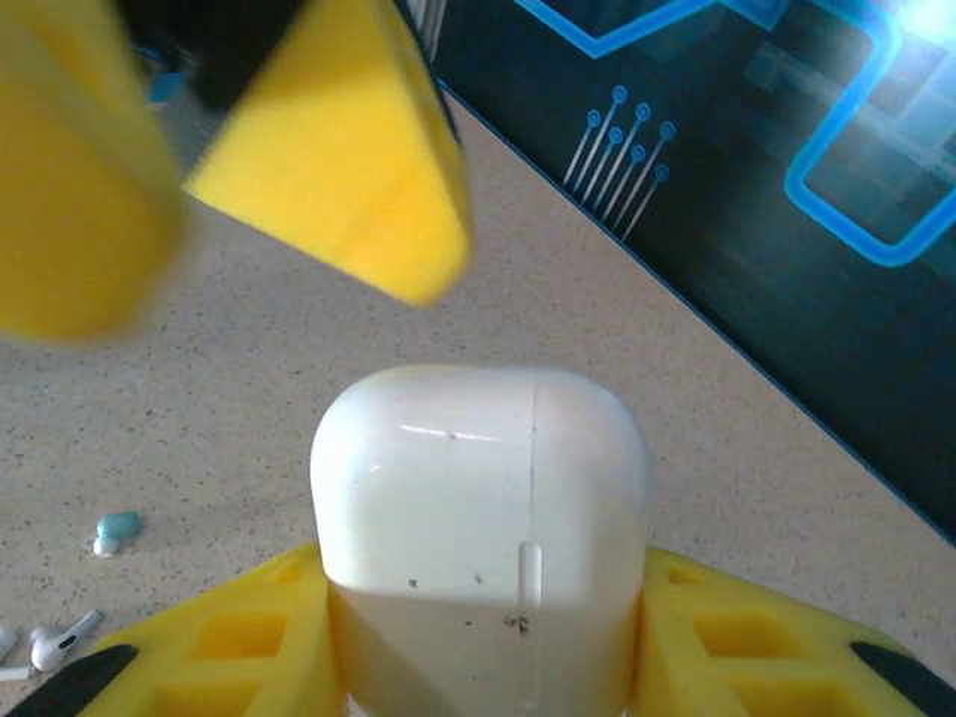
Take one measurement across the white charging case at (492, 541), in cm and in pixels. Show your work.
Physical size ≈ 4.0 cm
Edge pixels: (320, 541), (644, 541)
Apparent size = 644 − 320 = 324 px
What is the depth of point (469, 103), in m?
0.836
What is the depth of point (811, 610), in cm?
6.9
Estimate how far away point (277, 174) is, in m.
0.110
